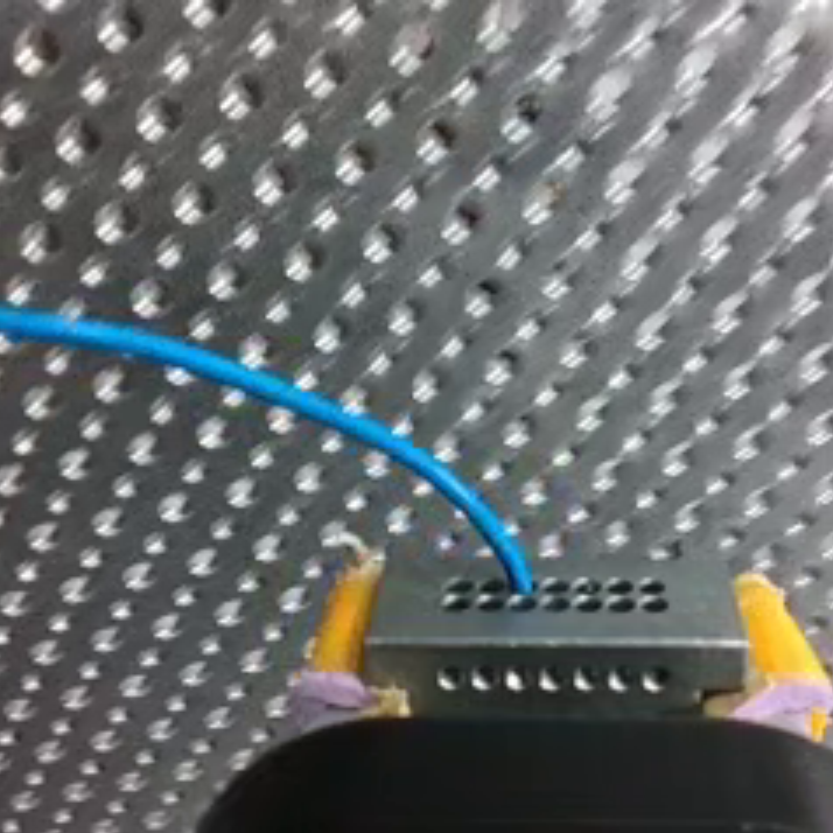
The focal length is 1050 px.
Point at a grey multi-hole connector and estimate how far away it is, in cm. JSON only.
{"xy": [614, 645], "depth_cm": 11.6}
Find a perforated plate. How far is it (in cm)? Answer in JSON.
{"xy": [792, 274], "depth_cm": 26.1}
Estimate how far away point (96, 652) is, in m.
0.325
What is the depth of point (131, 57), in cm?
23.3
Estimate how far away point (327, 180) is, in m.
0.247
